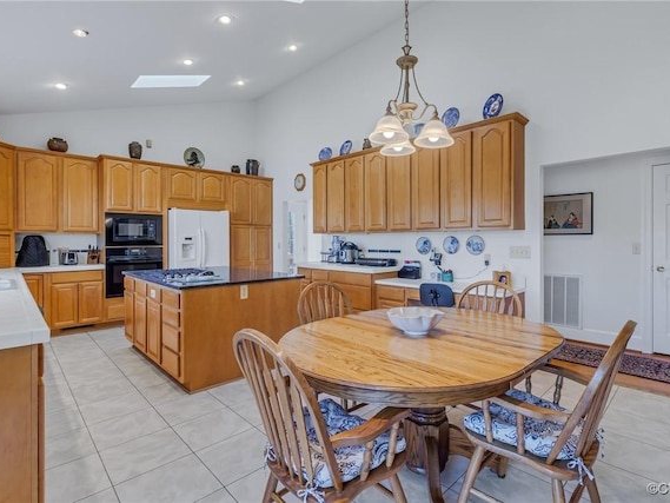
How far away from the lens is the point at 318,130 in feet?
18.9

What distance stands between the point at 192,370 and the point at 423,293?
2150mm

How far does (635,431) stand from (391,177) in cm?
315

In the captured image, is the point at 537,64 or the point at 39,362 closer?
the point at 39,362

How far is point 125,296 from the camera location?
163 inches

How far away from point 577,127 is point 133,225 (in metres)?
5.41

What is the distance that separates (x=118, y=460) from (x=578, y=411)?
2298 mm

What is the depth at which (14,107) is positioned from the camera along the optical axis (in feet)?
15.0

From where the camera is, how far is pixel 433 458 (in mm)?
1626

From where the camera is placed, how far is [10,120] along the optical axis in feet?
15.7

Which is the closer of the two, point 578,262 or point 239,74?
point 578,262

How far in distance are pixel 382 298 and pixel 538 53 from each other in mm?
2909

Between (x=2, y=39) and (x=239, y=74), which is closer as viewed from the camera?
(x=2, y=39)

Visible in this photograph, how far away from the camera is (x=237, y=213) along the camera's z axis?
629cm

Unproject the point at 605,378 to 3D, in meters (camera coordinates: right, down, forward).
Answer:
(0.90, 0.42, 1.18)

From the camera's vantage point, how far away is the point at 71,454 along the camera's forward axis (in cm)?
213

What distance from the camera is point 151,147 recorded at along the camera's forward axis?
230 inches

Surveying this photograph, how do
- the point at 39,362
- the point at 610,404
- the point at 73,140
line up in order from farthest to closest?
the point at 73,140 > the point at 610,404 > the point at 39,362

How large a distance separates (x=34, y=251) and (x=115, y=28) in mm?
3101

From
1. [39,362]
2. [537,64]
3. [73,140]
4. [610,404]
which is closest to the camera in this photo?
[39,362]

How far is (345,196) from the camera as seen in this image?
16.2 feet

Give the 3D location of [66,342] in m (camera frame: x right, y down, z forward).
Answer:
(-3.19, 1.08, 4.41)

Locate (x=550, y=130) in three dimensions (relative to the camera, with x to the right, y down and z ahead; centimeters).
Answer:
(202, -114, 336)
